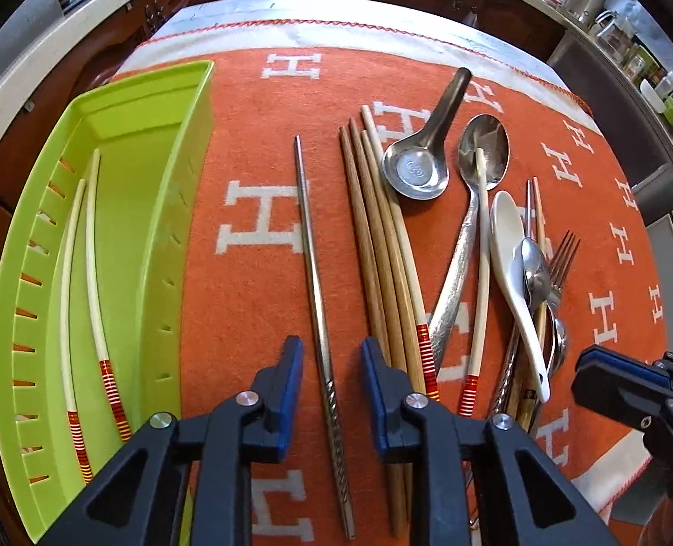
Operator: I want to know how far the orange cloth at (254, 145) is from the camera. Measure in cm. Return JSON.
Robot: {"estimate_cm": 16.0}
Operator: How far would I have to move to get from the wooden chopsticks at (376, 257) to the steel chopstick at (312, 268) in a straight line? Measure in cm. Return JSON.
Robot: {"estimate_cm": 3.2}
Operator: Which of these is closer to the viewer: the green tray at (152, 220) or pixel (415, 276)? Return JSON.
Robot: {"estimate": "green tray at (152, 220)"}
